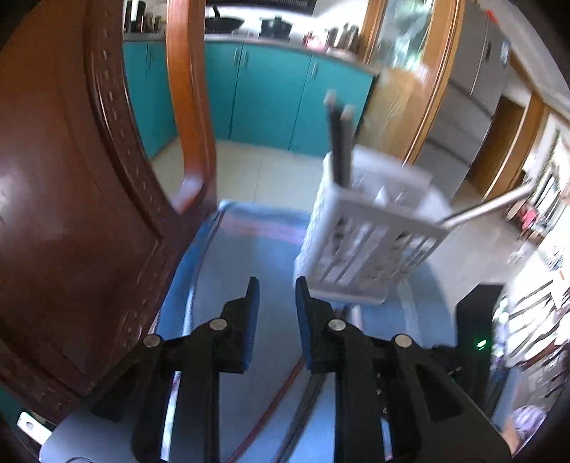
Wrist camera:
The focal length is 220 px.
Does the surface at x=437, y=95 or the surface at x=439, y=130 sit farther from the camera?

surface at x=439, y=130

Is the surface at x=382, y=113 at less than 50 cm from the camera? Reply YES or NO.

NO

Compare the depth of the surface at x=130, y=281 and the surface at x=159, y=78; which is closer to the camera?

surface at x=130, y=281

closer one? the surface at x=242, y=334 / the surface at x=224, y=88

surface at x=242, y=334

